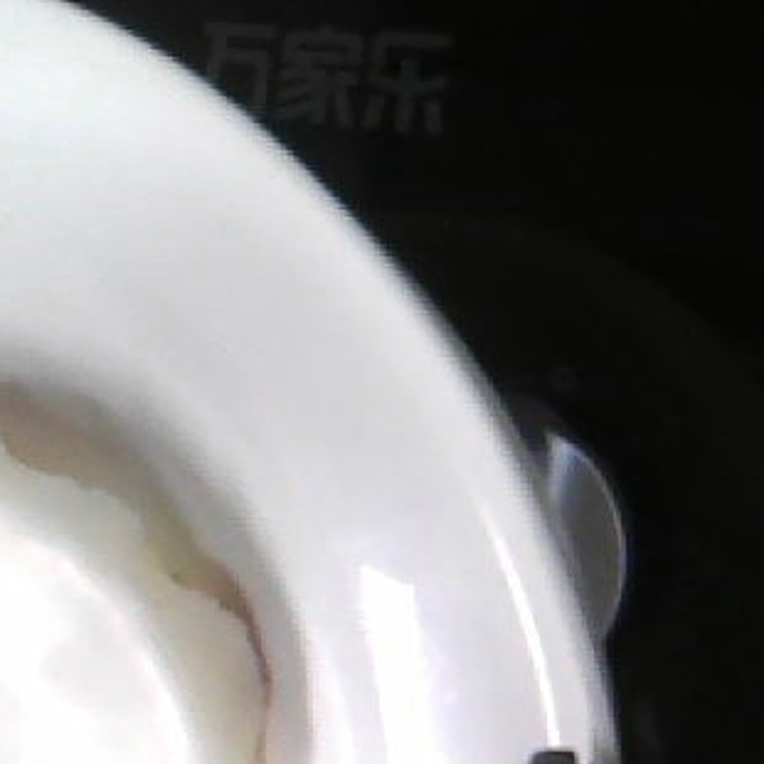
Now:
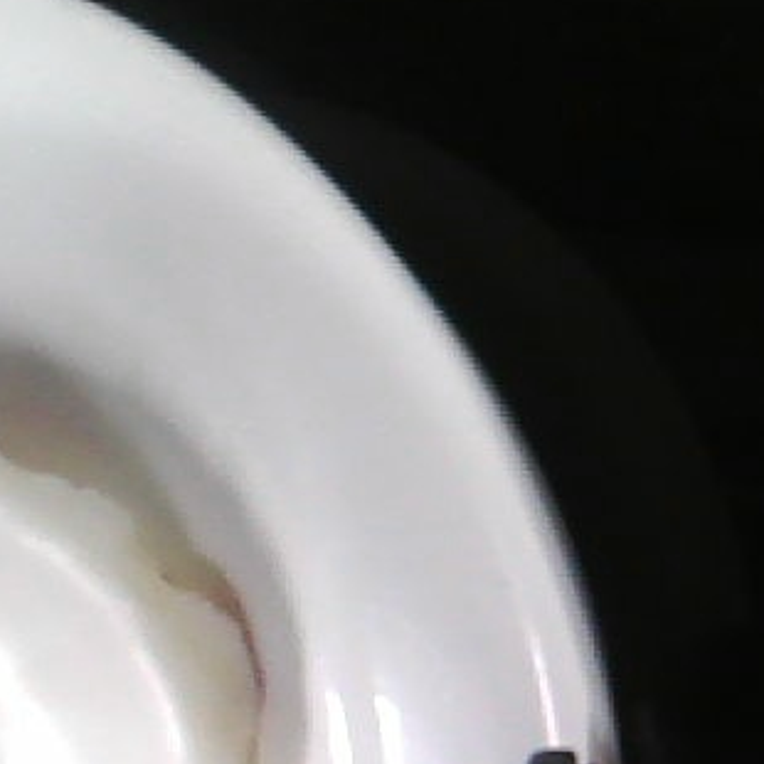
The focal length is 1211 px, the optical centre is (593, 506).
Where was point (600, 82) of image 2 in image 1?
out of view
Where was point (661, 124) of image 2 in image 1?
out of view
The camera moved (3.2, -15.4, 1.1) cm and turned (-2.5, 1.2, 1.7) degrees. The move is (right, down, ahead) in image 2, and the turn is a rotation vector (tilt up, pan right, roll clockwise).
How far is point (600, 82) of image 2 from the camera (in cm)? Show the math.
Same point in image 1: out of view, so can't triangulate
Estimated depth ≈ 13.7 cm
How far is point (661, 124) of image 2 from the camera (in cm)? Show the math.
Same point in image 1: out of view, so can't triangulate
Estimated depth ≈ 13.5 cm
